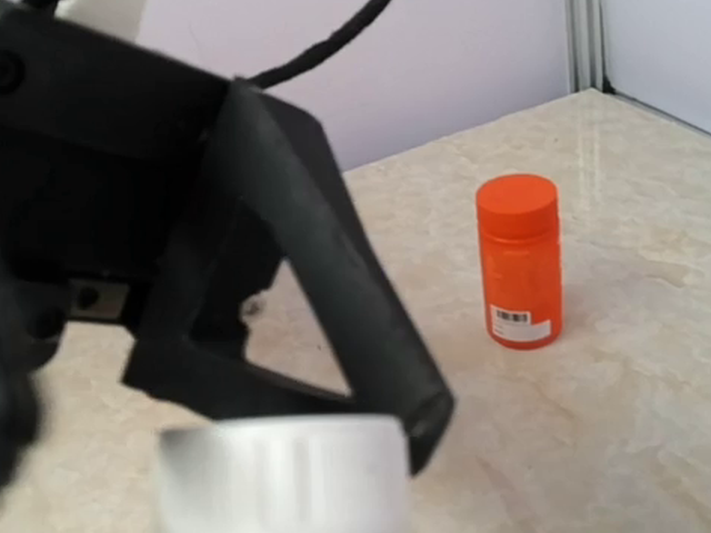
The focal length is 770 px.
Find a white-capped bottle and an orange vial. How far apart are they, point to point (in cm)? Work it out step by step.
White-capped bottle: pixel (282, 520), depth ≈ 7.4 cm
Orange vial: pixel (517, 207), depth ≈ 45.2 cm
Difference across the image ≈ 15.7 cm
Depth difference = 45.2 - 7.4 = 37.8 cm
Straight-line distance = √(difference across the image² + depth difference²) = √(15.7² + 37.8²) = 40.9 cm
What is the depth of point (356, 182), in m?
0.77
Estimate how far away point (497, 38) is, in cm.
83.9
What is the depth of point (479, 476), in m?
0.42
